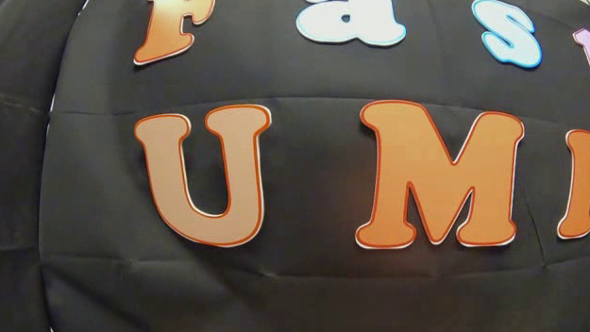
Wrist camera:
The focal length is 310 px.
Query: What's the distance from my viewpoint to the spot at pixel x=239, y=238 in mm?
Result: Approximately 602 mm.
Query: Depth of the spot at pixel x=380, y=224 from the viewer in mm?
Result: Approximately 574 mm.
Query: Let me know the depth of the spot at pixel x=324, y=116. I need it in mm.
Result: Approximately 597 mm.
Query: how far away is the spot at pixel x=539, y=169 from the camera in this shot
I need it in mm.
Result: Approximately 550 mm.
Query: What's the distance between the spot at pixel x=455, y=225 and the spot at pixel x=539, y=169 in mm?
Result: Approximately 289 mm.
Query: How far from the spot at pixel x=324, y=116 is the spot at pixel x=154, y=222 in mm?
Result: Approximately 456 mm.
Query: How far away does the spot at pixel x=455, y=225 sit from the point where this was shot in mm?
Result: Approximately 555 mm.
